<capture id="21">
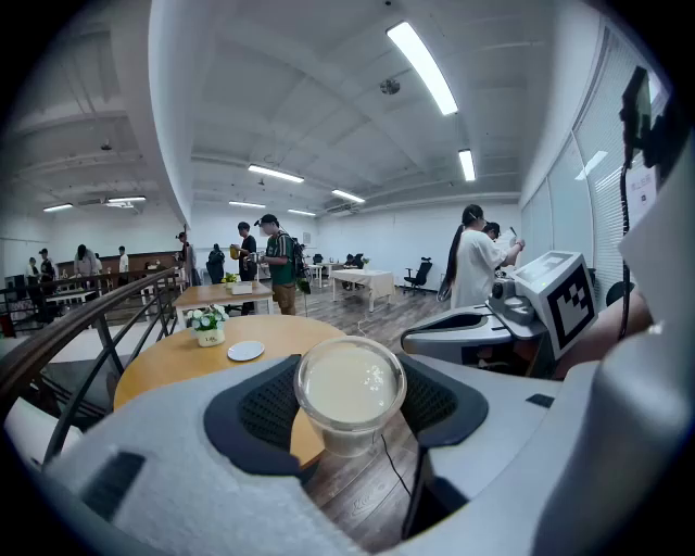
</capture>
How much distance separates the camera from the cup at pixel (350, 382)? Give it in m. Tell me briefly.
Depth: 0.08 m.
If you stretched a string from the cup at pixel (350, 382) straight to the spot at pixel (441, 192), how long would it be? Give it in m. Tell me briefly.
5.24 m or so.
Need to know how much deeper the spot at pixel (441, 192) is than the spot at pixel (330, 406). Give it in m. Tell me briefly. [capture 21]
Around 3.87 m deeper.
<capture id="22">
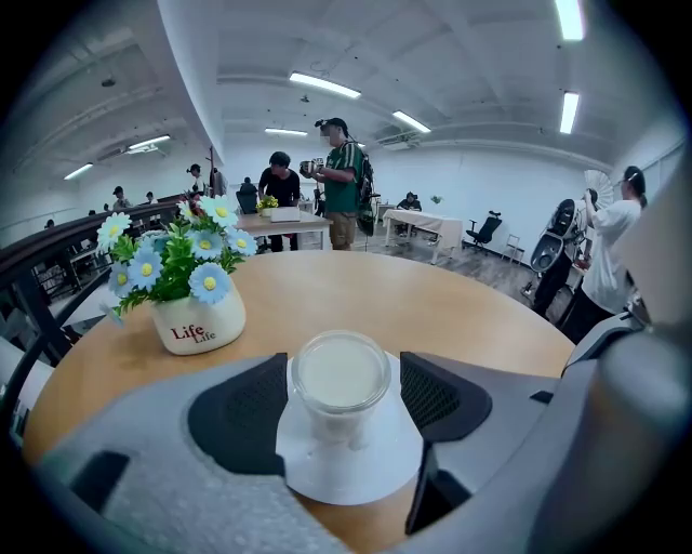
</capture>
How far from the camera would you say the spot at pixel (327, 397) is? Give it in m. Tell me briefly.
The camera is 0.08 m from the spot at pixel (327, 397).
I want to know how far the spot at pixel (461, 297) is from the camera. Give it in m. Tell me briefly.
I'd say 0.31 m.
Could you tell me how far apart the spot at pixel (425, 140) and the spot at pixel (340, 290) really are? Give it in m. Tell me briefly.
I'd say 5.68 m.
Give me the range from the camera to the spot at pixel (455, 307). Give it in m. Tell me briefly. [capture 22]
Depth: 0.27 m.
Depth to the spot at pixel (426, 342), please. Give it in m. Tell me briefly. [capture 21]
I'd say 0.14 m.
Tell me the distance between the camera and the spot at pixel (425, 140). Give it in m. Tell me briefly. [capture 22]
3.67 m, roughly.
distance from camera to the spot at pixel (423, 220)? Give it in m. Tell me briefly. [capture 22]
Roughly 2.44 m.
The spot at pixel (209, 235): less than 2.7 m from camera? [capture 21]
No.
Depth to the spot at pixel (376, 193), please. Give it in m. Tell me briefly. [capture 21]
The depth is 5.06 m.
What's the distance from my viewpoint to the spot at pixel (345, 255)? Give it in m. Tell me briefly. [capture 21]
That's 6.66 m.
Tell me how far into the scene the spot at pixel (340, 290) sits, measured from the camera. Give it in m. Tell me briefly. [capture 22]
Maybe 0.32 m.
